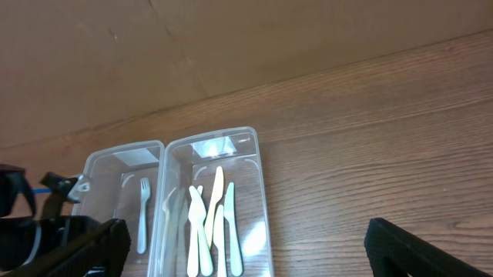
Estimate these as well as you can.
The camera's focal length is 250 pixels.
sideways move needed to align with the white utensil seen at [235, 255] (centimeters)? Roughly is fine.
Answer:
left: 2 centimeters
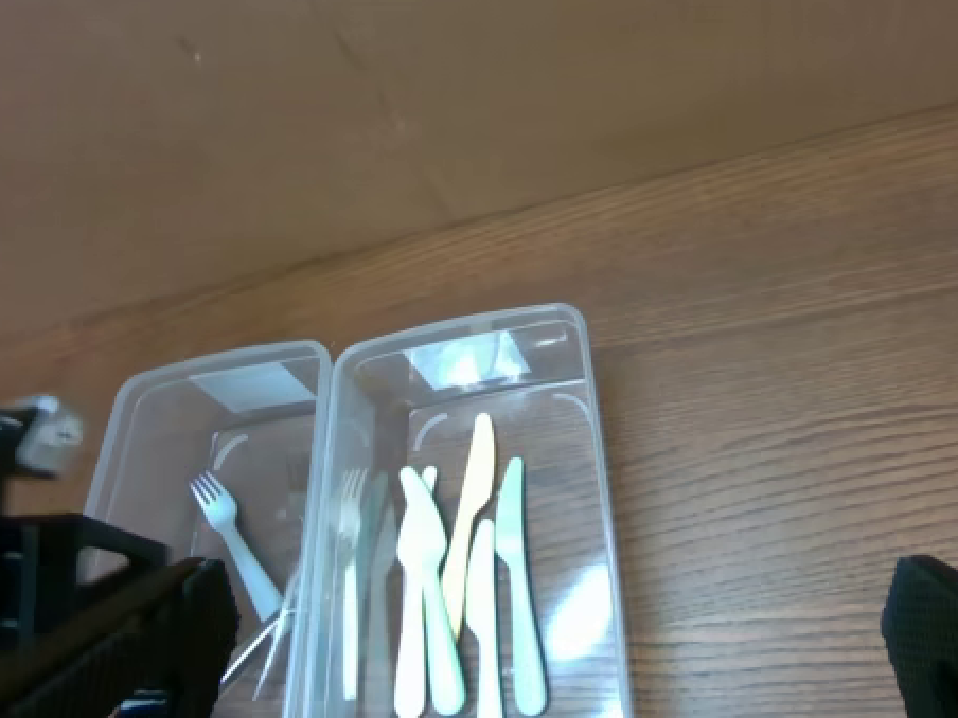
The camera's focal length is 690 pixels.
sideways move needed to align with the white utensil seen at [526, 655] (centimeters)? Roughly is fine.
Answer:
left: 2 centimeters
